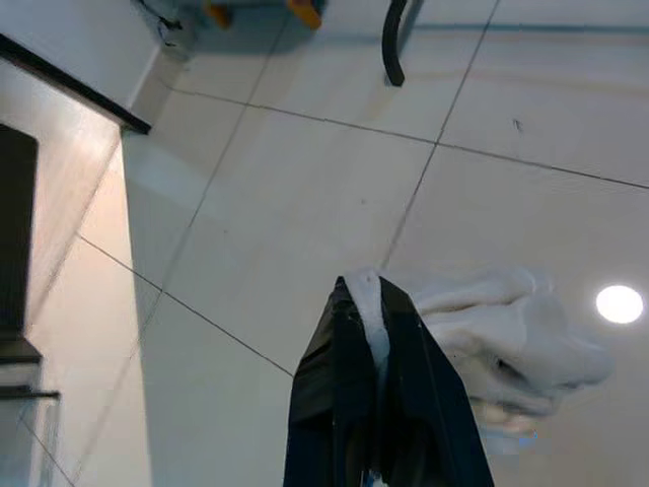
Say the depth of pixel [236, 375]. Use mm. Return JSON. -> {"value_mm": 834}
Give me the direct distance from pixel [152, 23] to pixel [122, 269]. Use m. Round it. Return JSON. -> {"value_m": 0.65}
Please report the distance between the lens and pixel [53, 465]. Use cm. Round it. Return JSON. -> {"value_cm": 102}
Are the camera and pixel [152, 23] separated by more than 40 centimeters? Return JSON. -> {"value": true}
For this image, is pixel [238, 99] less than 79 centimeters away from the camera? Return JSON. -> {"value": false}
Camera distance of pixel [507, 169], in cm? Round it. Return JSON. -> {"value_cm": 69}
